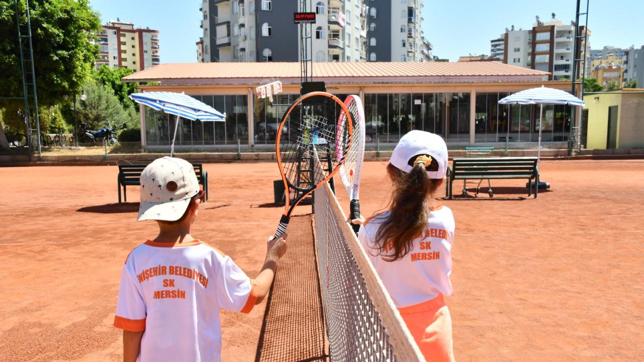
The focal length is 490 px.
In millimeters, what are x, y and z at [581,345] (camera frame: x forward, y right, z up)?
(4238, 2232, -1411)

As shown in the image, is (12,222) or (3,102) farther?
(3,102)

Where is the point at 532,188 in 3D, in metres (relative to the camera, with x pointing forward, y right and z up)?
(14.49, 6.17, -0.23)

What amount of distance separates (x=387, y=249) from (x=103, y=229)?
8.47 m

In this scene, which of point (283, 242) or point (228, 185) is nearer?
point (283, 242)

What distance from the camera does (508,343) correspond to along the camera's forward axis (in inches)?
170

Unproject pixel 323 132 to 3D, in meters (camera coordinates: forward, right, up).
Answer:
(4.95, 0.02, 0.48)

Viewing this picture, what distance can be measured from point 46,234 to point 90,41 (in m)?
24.8

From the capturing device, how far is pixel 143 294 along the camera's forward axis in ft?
6.95

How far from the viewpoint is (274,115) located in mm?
31609

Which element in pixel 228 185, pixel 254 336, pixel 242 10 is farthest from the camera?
pixel 242 10

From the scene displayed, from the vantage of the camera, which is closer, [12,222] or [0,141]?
[12,222]

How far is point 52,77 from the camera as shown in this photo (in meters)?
27.0

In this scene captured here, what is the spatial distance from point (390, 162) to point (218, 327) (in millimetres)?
1151

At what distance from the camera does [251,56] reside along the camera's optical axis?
62.1 meters

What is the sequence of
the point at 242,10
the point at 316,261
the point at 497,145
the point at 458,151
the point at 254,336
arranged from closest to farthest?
the point at 254,336, the point at 316,261, the point at 458,151, the point at 497,145, the point at 242,10

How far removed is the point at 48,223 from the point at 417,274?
9800 mm

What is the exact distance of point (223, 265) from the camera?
2.16 meters

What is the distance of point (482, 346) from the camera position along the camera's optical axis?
4266 mm

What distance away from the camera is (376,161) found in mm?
26250

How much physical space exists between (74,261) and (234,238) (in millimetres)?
2470

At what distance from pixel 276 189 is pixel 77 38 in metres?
22.2

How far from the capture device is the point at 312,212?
1133 centimetres
